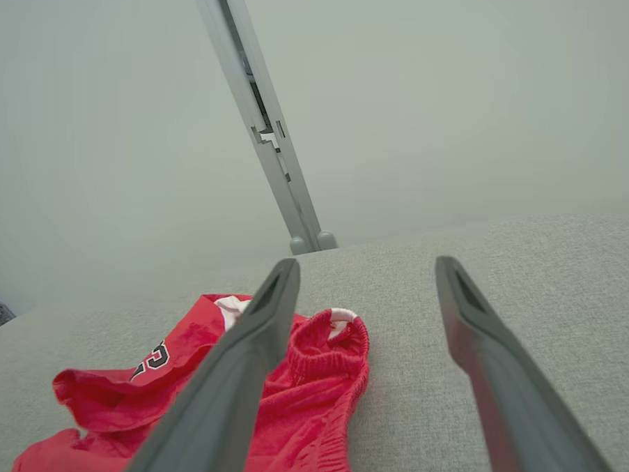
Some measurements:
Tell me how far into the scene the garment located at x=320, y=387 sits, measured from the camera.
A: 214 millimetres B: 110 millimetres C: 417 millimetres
A
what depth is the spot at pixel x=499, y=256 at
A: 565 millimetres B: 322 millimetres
B
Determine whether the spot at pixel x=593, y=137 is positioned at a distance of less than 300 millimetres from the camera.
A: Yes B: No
B
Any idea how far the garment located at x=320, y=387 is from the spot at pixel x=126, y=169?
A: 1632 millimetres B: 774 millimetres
B
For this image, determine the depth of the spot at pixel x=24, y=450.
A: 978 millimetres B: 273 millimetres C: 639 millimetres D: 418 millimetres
B
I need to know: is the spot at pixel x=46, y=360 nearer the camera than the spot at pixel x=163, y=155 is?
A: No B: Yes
B
